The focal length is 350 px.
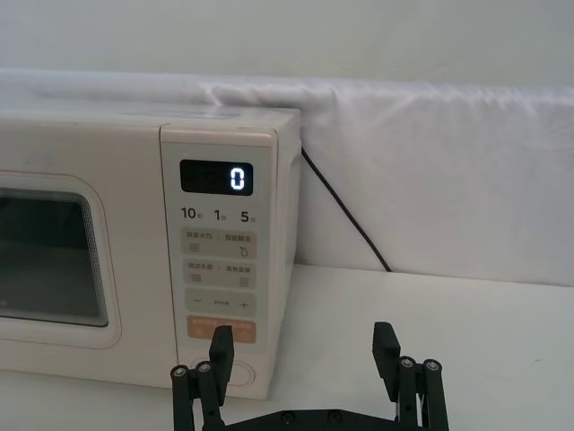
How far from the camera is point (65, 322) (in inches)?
12.73

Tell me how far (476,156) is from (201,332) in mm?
456

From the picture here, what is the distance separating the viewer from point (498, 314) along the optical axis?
49.9 centimetres

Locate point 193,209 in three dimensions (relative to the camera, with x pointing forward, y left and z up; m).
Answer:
(0.266, 0.070, 0.006)

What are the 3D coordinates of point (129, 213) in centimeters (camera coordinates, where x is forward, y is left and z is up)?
(27.3, 12.2, 0.4)

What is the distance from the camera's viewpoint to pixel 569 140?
0.495 meters

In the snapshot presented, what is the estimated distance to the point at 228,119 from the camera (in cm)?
29.6

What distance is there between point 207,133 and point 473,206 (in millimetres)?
461

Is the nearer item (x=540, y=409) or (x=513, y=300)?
(x=540, y=409)

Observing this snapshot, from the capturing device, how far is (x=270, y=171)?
0.820ft

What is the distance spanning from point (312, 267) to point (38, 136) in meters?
0.443

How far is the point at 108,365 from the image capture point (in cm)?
33.5

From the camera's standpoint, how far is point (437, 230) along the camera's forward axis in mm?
568

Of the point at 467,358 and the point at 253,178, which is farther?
the point at 467,358

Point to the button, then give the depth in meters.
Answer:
(244, 369), 0.316 meters

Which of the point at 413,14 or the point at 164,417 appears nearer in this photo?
the point at 164,417

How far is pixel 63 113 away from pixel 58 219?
0.276 ft

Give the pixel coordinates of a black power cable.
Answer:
(348, 214)

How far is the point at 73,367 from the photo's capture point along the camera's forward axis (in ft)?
1.124
